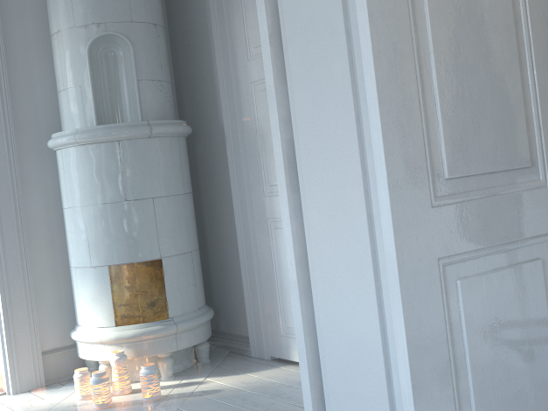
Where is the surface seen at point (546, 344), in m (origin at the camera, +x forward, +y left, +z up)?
(1.88, -0.66, -0.34)

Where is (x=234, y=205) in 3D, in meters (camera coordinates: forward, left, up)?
(4.31, 0.22, 0.00)

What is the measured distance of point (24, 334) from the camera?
166 inches

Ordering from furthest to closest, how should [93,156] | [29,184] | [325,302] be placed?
[29,184] → [93,156] → [325,302]

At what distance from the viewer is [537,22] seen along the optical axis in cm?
191

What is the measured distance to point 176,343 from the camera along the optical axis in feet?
13.3

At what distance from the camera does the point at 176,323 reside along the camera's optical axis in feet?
13.3

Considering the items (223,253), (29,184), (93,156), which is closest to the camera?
(93,156)

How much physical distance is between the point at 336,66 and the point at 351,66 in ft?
0.13

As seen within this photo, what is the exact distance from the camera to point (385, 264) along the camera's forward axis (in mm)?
1671

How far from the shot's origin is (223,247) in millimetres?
4589

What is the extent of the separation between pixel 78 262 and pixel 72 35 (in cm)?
118

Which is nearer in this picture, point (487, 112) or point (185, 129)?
point (487, 112)

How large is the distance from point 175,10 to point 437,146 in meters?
3.35

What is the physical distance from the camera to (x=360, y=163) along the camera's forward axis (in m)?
1.68

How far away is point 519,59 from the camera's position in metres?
1.88

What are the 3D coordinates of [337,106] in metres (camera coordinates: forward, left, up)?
(1.71, -0.14, 0.22)

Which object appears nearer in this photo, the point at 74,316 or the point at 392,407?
the point at 392,407

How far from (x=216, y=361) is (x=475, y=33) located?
295 centimetres

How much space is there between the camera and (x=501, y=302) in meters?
1.79

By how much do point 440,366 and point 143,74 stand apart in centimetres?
283

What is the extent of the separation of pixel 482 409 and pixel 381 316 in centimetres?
32

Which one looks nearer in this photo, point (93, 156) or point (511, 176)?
point (511, 176)
